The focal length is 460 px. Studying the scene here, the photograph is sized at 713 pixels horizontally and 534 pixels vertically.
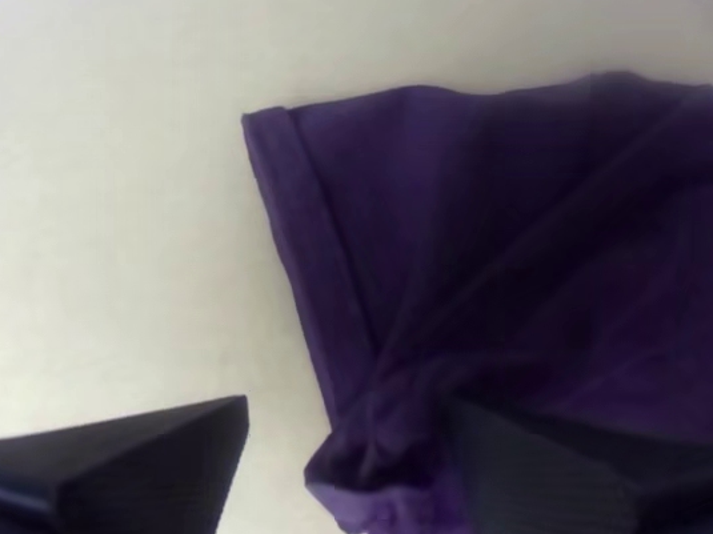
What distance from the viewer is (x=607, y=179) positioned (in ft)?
0.535

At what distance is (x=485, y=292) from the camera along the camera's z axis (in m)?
0.143

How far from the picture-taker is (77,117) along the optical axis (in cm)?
18.8

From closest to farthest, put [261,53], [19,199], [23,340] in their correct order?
[23,340] < [19,199] < [261,53]

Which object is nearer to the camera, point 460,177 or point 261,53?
point 460,177

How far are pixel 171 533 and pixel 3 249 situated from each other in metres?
0.160

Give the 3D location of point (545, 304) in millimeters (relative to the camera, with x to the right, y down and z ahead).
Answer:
(63, 12, 145)

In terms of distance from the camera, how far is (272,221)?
163 millimetres

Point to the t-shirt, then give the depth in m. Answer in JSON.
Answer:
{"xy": [617, 269], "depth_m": 0.152}

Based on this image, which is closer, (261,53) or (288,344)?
(288,344)

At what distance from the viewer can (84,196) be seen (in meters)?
0.169

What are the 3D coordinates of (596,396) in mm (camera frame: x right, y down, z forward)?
(84, 44, 140)

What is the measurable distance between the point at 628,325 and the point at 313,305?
0.115 m

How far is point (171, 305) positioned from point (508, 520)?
128 millimetres

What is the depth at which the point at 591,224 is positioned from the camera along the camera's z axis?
156mm

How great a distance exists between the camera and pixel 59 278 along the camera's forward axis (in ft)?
0.502

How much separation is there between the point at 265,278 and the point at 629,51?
0.966 feet

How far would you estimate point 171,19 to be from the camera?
22.4cm
